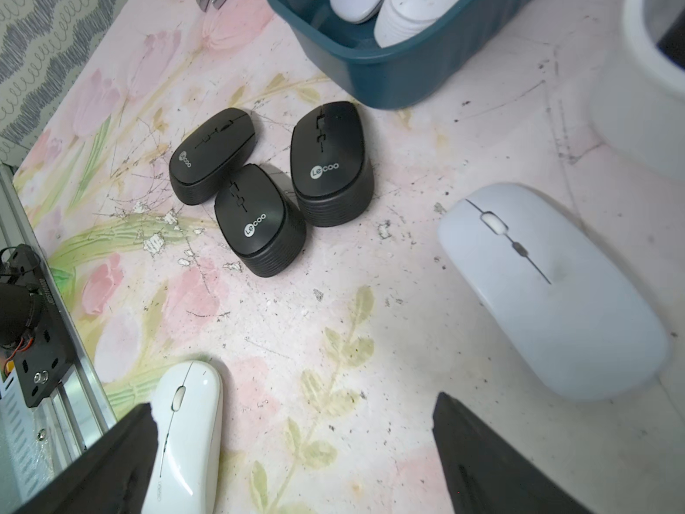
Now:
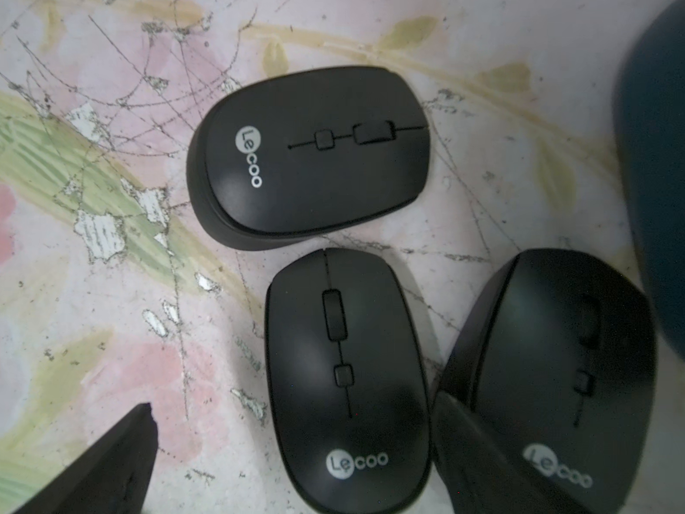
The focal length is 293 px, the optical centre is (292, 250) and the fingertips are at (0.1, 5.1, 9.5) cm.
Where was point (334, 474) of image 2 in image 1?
[248, 236]
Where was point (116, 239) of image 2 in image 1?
[160, 240]
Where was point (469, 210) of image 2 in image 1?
[284, 129]
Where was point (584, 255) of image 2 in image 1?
[322, 105]
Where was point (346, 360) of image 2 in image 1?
[241, 198]
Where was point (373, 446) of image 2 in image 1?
[259, 215]
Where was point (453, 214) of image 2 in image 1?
[278, 135]
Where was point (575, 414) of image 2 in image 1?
[321, 148]
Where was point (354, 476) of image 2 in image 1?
[255, 231]
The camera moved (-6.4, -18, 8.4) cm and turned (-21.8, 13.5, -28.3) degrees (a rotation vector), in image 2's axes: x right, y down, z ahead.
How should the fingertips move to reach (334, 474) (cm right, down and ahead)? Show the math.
Same point in image 1: (248, 236)
Lens distortion: small
Without the rotation = (248, 236) rotated by (21.8, -13.5, 28.3) degrees = (211, 73)
Parallax in y = 73 − 474 = -401 px
Pixels from centre = 73 − 250 = -177 px
Depth = (focal length × move down − pixels from centre × move ahead) ÷ parallax = (293 × (-18) − (-177) × 8.4) ÷ (-401) = (-5274 − (-1486.8)) ÷ (-401) = -3787.2 ÷ (-401) = 9.4 cm
Right of the camera ≈ 1.3 cm
Down from the camera ≈ 6.8 cm
From the fingertips = (right, down, depth) − fingertips = (1.3, 6.8, 9.4) − (0.1, 5.1, 9.5) = (1.2, 1.7, -0.1) cm
Is that point where the fingertips would close? maybe
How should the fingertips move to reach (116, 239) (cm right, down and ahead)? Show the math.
Same point in image 1: (160, 240)
Lens distortion: small
Without the rotation = (160, 240) rotated by (21.8, -13.5, 28.3) degrees = (99, 8)
Parallax in y = 8 − 239 = -231 px
Pixels from centre = 8 − 250 = -242 px
Depth = (focal length × move down − pixels from centre × move ahead) ÷ parallax = (293 × (-18) − (-242) × 8.4) ÷ (-231) = (-5274 − (-2032.8)) ÷ (-231) = -3241.2 ÷ (-231) = 14.0 cm
Right of the camera = (x − centre x) × depth ÷ focal length = (116 − 292) × 14.0 ÷ 293 = -8.4 cm
Down from the camera = (y − centre y) × depth ÷ focal length = (239 − 250) × 14.0 ÷ 293 = -0.5 cm
From the fingertips = (right, down, depth) − fingertips = (-8.4, -0.5, 14.0) − (0.1, 5.1, 9.5) = (-8.5, -5.6, 4.5) cm
Is that point where the fingertips would close? no
